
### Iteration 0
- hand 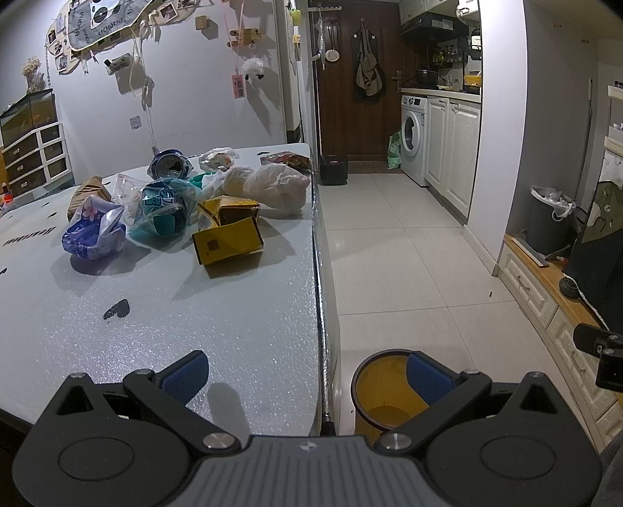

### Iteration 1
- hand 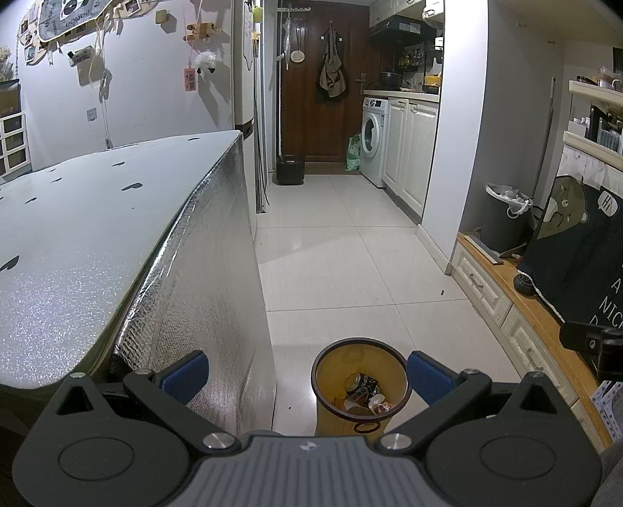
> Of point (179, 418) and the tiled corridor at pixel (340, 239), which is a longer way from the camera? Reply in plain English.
The tiled corridor at pixel (340, 239) is further away.
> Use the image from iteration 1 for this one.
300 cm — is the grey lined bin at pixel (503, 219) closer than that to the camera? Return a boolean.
True
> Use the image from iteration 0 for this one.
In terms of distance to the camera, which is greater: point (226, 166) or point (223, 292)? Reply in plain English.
Probably point (226, 166).
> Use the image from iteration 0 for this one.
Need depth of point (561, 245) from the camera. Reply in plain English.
Around 105.1 cm.
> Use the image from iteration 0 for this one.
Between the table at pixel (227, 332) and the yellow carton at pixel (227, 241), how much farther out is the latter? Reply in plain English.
About 5.8 cm.
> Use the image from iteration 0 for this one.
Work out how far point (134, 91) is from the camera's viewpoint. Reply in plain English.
101.3 cm, roughly.
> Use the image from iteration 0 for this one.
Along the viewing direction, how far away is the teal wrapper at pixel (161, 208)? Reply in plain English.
Maybe 28.0 cm.
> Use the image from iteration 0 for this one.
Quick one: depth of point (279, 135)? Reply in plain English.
Depth: 117.1 cm.
